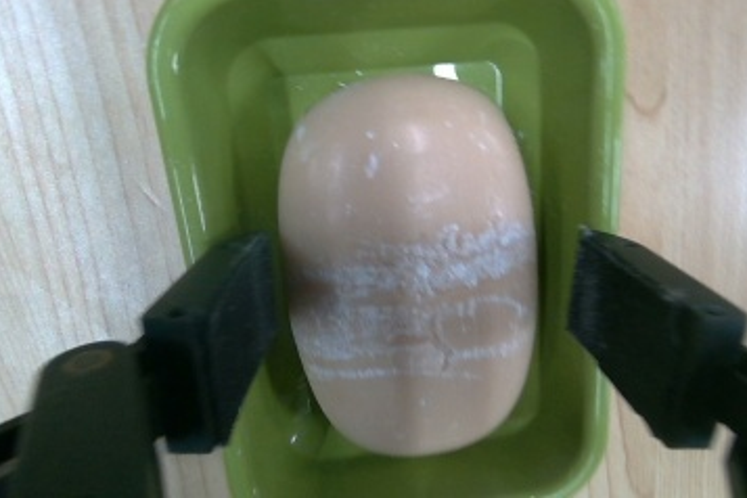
Please state whether the green soap dish at (x=252, y=53) is down or up from the beige oval soap bar at (x=409, y=237) in the image frame. Up
Toward the green soap dish at (x=252, y=53): must the beige oval soap bar at (x=409, y=237) shift left or right in the frame? Left
Is the beige oval soap bar at (x=409, y=237) too wide to grasp if the fingers open to 71 millimetres? Answer yes or no. No
